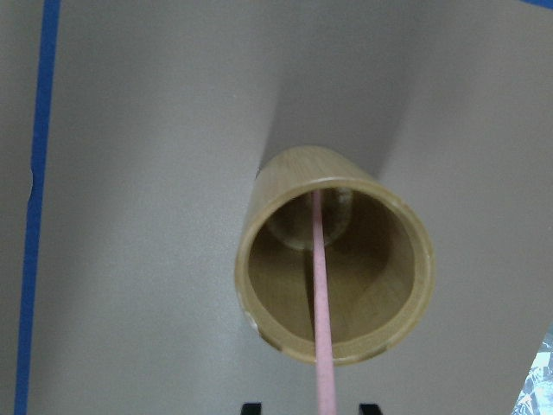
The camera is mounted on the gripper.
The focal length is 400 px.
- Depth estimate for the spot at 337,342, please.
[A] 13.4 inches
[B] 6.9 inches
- [B] 6.9 inches
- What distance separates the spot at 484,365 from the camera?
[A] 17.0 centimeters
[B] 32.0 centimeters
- [B] 32.0 centimeters
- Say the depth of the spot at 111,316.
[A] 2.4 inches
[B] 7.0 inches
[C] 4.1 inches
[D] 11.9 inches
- [D] 11.9 inches
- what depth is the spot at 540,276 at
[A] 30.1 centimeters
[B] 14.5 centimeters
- [A] 30.1 centimeters
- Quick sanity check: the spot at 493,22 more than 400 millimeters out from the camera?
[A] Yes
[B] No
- [B] No
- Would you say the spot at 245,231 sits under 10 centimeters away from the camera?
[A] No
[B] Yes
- [A] No
